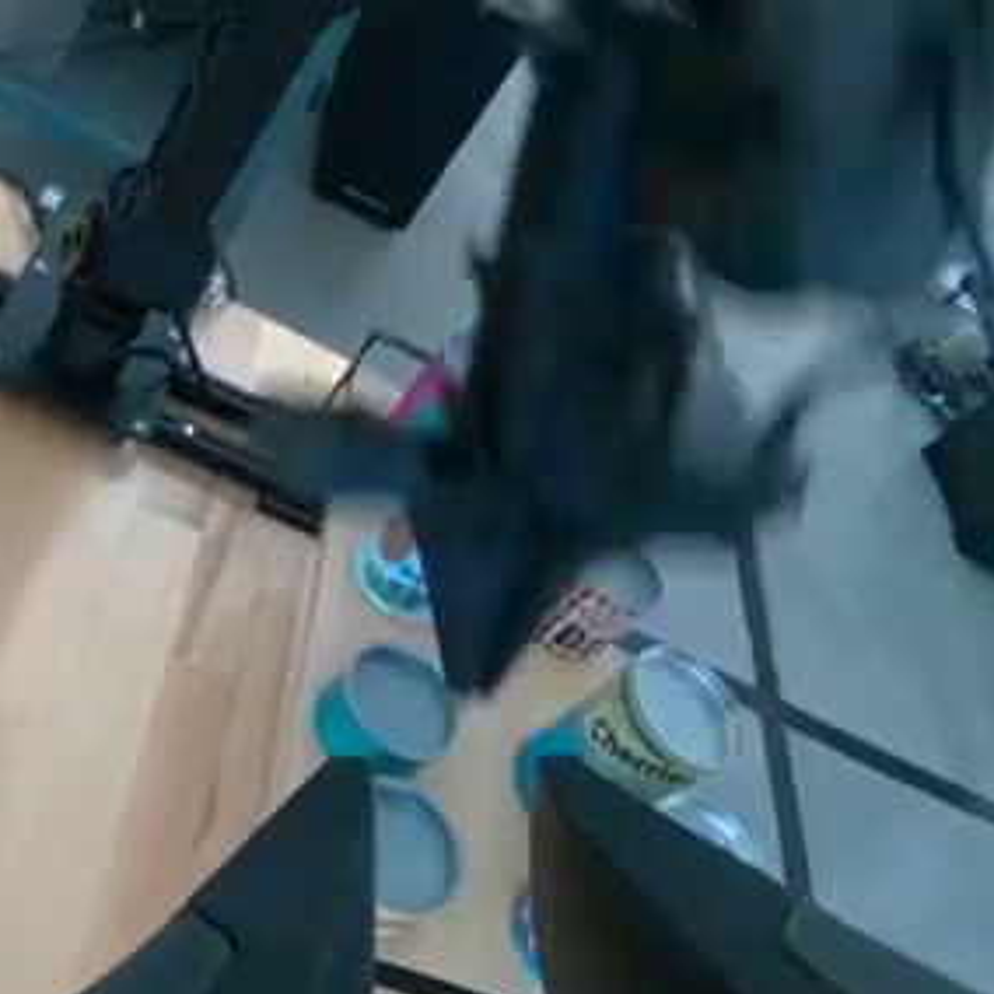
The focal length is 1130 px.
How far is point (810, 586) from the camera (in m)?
2.96
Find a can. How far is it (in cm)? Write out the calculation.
Pixel: (383, 701)
Endpoints: (328, 689), (453, 734)
Size in pixels = √((453 − 328)² + (734 − 689)²) = 133 px
True size ≈ 6.6 cm
Distance = focal length × true size / size in pixels = 1130 × 6.6 / 133 = 56.1 cm
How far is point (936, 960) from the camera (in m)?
2.35
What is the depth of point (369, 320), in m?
2.65
